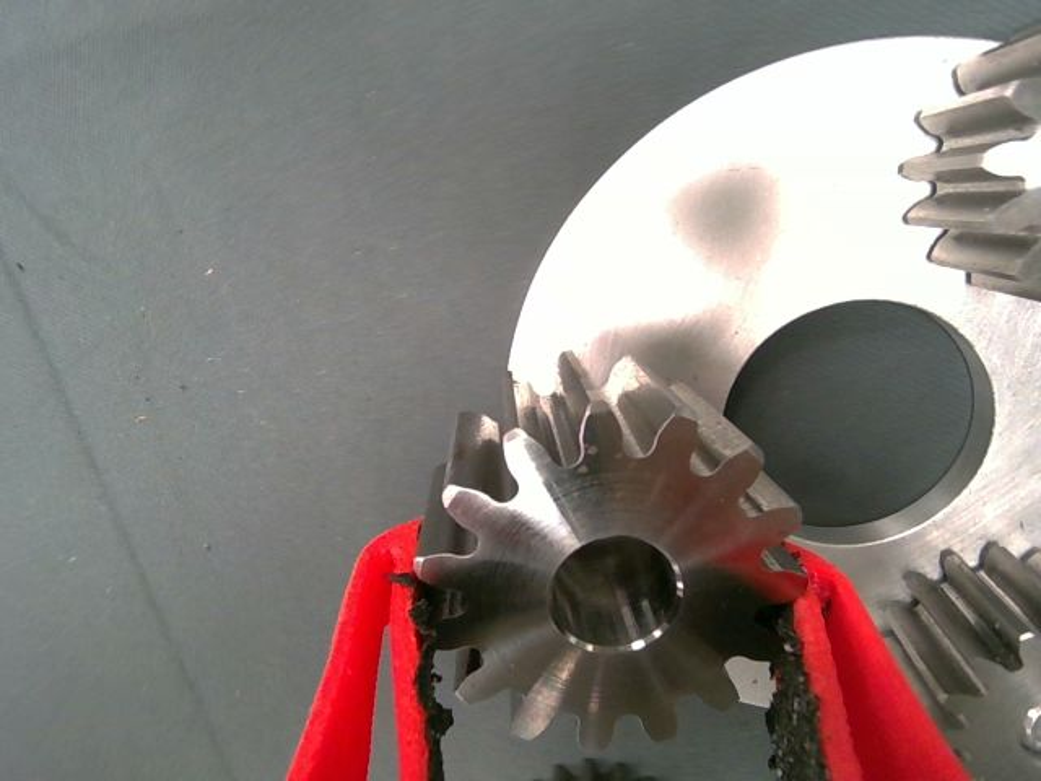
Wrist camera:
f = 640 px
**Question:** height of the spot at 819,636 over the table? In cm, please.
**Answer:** ~6.9cm

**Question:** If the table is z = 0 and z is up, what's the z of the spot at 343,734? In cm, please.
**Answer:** ~8.7cm

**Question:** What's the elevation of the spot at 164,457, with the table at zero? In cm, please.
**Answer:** ~0.0cm

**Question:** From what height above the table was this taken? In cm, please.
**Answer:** ~13.4cm

